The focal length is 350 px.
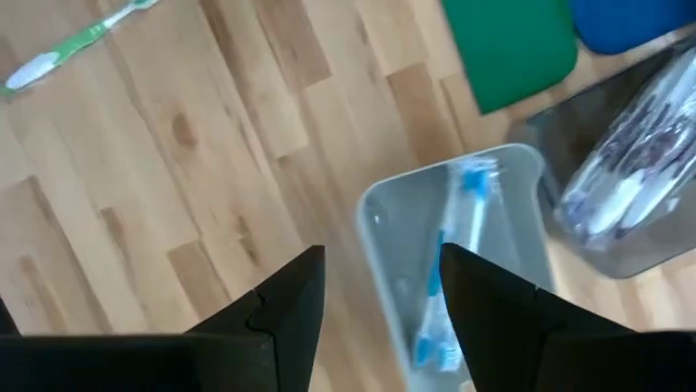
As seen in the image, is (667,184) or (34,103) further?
(34,103)

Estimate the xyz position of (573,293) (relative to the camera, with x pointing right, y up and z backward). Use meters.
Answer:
(0.214, -0.096, -0.341)

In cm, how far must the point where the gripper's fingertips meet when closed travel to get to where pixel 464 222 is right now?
20.4

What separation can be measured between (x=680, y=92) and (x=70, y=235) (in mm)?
558

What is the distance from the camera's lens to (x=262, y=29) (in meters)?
0.32

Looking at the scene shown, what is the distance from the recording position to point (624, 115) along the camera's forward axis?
11.31 inches

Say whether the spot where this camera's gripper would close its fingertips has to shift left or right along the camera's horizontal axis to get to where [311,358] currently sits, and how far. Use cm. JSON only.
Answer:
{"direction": "left", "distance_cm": 2.1}

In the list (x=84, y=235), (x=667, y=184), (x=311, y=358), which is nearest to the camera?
(x=311, y=358)

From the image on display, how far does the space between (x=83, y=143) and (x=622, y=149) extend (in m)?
0.49

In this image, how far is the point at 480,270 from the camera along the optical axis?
8.4 cm

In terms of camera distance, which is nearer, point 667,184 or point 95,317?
point 667,184

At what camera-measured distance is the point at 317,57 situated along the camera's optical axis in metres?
0.32

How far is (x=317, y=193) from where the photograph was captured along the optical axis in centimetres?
33.8

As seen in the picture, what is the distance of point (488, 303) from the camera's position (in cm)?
7.5

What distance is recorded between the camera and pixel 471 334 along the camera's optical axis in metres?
0.08

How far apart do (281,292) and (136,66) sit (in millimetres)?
351

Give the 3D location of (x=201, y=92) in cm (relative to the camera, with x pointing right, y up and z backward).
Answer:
(-14.4, 9.8, -33.0)

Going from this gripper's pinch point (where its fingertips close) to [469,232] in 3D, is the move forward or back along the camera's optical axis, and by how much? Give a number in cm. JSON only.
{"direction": "forward", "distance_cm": 18.5}

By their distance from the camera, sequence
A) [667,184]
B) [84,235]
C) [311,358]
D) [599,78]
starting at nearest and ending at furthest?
[311,358], [667,184], [599,78], [84,235]

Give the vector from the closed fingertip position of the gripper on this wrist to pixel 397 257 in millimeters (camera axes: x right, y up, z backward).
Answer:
(31, -41, -230)

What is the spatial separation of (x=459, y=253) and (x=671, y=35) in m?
0.36

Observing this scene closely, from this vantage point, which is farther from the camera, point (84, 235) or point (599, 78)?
point (84, 235)

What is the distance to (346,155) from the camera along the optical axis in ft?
1.09

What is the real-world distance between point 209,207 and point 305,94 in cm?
14.4

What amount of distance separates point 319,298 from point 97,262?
0.37 metres

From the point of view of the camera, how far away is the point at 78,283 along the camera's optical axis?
0.36 metres

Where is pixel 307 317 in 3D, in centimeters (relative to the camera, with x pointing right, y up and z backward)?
(-1.1, -2.8, -8.0)
